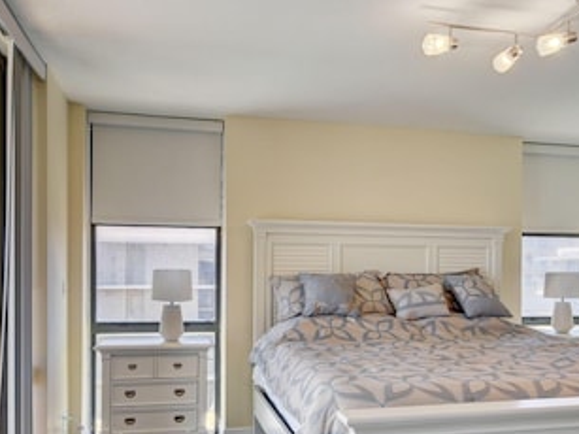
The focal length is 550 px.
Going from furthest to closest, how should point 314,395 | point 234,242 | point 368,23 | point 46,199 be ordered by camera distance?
1. point 234,242
2. point 46,199
3. point 368,23
4. point 314,395

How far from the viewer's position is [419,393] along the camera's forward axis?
6.14ft

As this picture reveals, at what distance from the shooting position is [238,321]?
3877mm

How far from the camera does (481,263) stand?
4.17 meters

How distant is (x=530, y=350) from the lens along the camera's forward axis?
2.77 metres

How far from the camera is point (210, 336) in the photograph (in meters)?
4.10

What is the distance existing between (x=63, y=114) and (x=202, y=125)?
3.02ft

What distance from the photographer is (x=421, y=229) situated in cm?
408

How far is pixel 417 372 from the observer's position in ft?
7.06

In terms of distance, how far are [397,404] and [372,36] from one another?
5.62ft

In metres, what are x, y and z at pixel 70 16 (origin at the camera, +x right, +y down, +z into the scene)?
(-0.95, -0.87, 2.56)

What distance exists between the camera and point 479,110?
376cm

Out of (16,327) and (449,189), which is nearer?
(16,327)

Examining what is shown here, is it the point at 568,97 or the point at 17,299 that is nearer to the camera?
the point at 17,299

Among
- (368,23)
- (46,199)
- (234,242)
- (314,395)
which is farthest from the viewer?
(234,242)

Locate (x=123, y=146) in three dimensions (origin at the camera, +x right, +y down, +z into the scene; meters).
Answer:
(-1.17, -0.49, 4.04)

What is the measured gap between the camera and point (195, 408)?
339 cm

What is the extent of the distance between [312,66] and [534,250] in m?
2.87

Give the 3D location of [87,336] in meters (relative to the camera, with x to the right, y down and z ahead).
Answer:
(-1.43, 0.86, 3.92)

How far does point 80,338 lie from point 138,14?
2292mm

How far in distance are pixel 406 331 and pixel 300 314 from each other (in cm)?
69

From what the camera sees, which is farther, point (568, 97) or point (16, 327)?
point (568, 97)

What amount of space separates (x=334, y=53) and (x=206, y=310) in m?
2.20
